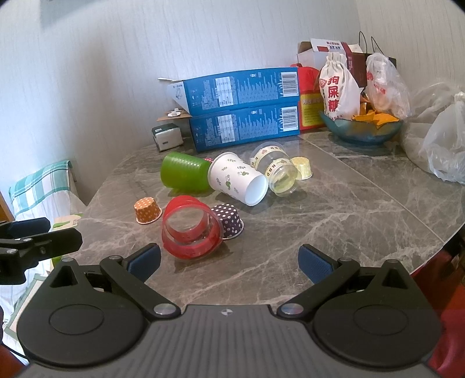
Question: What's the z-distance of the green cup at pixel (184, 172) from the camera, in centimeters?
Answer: 36.9 cm.

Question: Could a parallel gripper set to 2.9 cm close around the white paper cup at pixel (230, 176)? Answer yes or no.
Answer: No.

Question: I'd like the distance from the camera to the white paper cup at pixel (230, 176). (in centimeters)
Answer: 31.6 cm.

